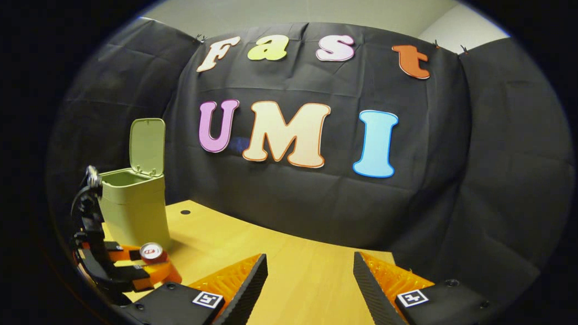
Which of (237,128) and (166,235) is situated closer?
(166,235)

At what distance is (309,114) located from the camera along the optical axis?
2.458 feet

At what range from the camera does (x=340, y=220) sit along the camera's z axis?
0.698m

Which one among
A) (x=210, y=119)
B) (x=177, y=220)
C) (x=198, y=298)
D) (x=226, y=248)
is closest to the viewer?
(x=198, y=298)

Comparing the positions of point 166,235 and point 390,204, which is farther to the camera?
point 390,204

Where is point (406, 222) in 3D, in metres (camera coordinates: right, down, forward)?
(0.501, 0.274, 0.622)

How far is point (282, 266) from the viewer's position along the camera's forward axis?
50.3 cm

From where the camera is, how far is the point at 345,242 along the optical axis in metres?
0.693

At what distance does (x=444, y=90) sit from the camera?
0.563m

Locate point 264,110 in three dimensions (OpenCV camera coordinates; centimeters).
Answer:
(-11.5, -27.8, 81.9)

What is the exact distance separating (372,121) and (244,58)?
0.802 meters

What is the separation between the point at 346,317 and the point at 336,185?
54.9cm

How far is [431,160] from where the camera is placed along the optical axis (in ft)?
1.922

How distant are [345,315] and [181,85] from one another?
1.568 m

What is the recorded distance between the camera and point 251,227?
793mm

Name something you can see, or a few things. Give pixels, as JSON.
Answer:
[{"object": "can", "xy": [150, 252]}]

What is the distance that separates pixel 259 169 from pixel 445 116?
0.901 meters

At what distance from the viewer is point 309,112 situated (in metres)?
0.750
